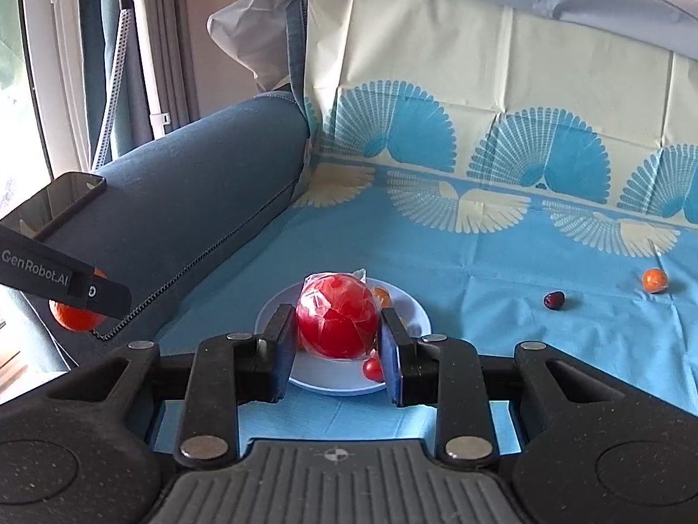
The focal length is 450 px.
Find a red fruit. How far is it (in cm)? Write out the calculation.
Position in the image: (336, 312)
Opposite edges: (337, 274), (337, 358)
Size in pixels = 358 - 274 = 84 px
Actual size: about 2.5 cm
Distance from the camera = focal length * actual size / size in pixels = 450 * 2.5 / 84 = 13.4 cm
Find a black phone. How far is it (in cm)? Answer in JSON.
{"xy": [66, 195], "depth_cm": 45.2}
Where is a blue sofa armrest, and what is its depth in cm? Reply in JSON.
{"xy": [180, 203], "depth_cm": 54.9}
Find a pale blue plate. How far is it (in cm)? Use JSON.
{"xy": [327, 377], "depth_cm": 42.8}
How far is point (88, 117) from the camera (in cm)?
98.1
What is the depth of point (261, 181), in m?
0.71
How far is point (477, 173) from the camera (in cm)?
77.6
